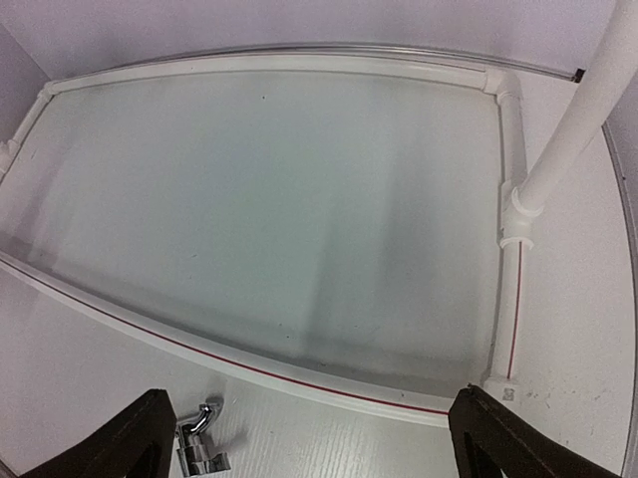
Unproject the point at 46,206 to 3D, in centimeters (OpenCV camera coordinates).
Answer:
(-43.0, -5.3, 44.1)

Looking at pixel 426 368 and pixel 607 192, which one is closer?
pixel 426 368

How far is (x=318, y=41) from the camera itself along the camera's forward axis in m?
0.490

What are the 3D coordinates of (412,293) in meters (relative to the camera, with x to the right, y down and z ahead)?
(0.092, 0.049, 0.303)

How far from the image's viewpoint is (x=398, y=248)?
0.322 m

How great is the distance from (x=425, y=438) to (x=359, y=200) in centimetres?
23.8

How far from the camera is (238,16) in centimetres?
46.4

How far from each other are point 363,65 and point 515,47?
0.246 m

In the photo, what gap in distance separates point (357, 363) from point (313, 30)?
1.563 ft

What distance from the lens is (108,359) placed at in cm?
32.5

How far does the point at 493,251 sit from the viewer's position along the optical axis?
0.997 feet

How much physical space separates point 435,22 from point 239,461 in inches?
23.28

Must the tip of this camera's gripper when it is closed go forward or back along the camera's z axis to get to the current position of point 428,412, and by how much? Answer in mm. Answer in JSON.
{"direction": "forward", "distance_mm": 149}

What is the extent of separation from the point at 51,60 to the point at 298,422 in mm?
910

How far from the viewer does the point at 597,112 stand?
0.459 ft

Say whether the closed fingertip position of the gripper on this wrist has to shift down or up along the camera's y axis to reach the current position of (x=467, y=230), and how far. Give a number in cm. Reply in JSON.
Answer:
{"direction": "up", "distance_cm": 6.0}

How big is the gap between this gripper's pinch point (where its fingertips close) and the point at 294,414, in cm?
21.3

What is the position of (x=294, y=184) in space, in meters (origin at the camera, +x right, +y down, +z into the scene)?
(-0.019, -0.059, 0.368)

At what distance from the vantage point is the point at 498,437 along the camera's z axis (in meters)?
0.070

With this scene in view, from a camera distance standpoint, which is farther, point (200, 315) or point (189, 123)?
point (189, 123)

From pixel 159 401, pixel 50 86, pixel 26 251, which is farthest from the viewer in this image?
pixel 50 86

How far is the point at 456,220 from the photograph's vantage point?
32.2 centimetres

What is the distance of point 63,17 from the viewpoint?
1.520ft

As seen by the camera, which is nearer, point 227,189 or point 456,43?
point 227,189

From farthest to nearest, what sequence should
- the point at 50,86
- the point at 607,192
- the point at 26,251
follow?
the point at 50,86, the point at 26,251, the point at 607,192

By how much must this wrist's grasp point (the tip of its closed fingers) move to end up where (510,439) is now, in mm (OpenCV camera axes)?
(47, -2, -29)

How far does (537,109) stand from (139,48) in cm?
69.3
